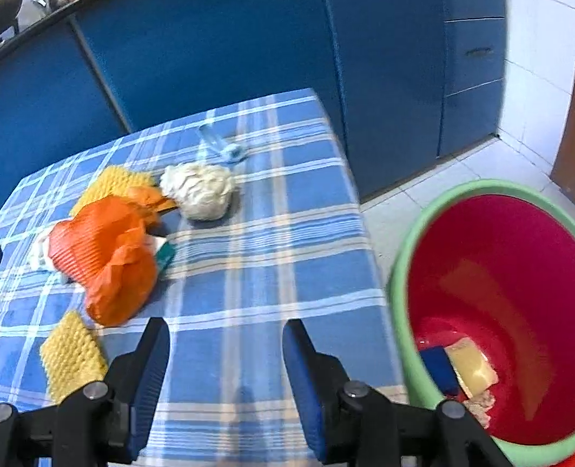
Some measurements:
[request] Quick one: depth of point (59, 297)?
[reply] 10.1 inches
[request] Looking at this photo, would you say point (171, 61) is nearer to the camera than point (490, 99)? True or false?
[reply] true
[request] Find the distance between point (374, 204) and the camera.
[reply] 40.6 inches
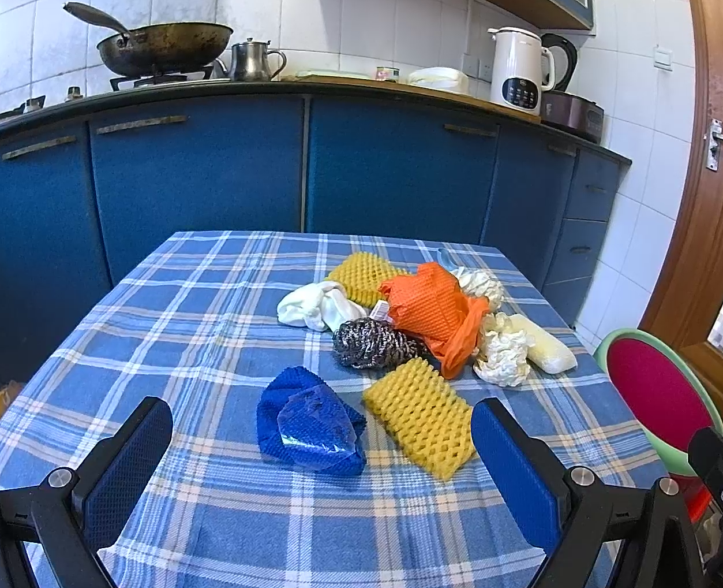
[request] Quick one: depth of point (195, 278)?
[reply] 15.6 inches
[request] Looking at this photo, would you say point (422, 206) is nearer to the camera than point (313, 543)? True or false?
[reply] false
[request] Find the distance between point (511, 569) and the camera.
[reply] 5.7 inches
